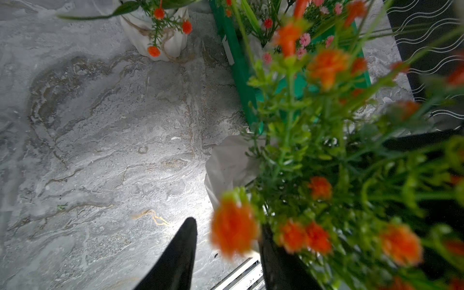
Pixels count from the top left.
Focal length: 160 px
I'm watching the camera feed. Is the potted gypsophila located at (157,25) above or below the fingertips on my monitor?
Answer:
above
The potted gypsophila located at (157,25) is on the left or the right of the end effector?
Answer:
left
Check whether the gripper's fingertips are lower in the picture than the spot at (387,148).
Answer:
yes
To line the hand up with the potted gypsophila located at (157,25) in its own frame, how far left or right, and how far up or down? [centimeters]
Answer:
7.7 to the left, 11.0 up
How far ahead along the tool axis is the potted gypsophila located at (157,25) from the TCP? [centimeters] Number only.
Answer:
14.6
